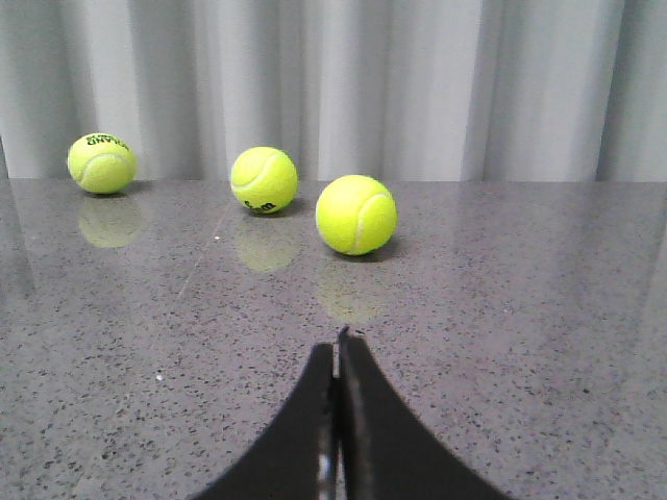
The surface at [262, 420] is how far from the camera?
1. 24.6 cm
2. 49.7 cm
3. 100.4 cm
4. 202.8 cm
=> 1
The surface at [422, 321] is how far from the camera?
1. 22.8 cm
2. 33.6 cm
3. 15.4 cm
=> 2
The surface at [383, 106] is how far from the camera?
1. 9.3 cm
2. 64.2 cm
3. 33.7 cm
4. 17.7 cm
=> 2
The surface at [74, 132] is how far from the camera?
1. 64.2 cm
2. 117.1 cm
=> 1
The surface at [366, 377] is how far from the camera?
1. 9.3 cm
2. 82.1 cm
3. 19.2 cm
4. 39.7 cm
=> 1
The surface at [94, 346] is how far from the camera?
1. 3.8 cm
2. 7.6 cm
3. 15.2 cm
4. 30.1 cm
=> 4
